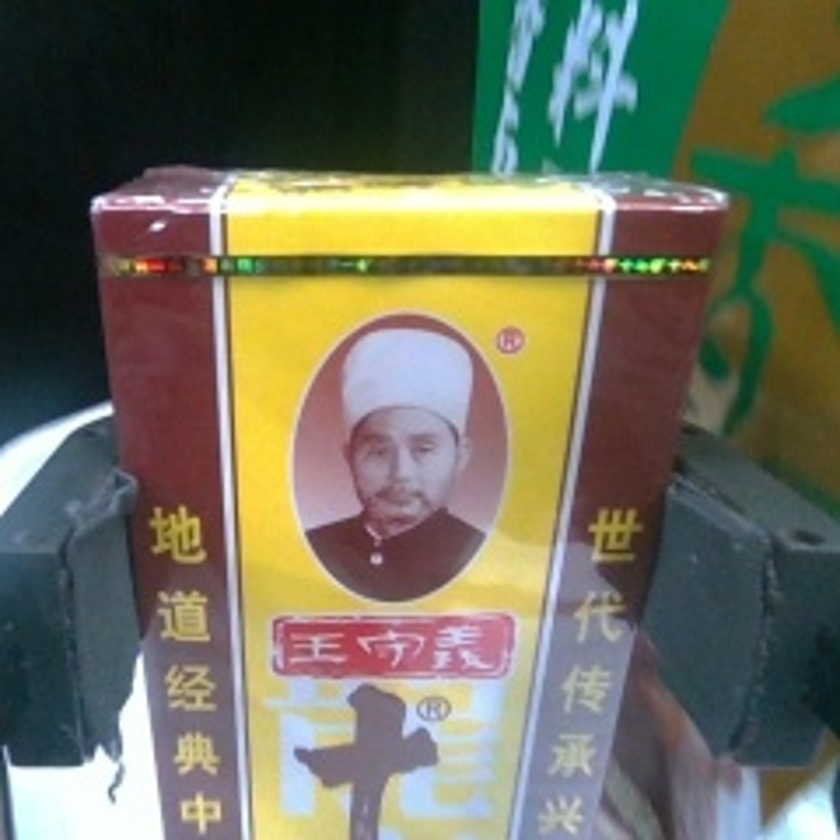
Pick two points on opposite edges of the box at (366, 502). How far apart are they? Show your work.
True size ≈ 5.7 cm
Opposite edges: (141, 502), (659, 502)
Size in the image = 659 - 141 = 518 px
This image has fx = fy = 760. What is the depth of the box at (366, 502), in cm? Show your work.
Depth = focal length × true size / size in the image = 760 × 5.7 / 518 = 8.4 cm
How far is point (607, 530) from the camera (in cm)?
8.5
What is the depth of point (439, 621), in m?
0.089
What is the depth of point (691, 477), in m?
0.084
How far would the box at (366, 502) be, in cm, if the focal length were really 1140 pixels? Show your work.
Depth = focal length × true size / size in the image = 1140 × 5.7 / 518 = 12.5 cm
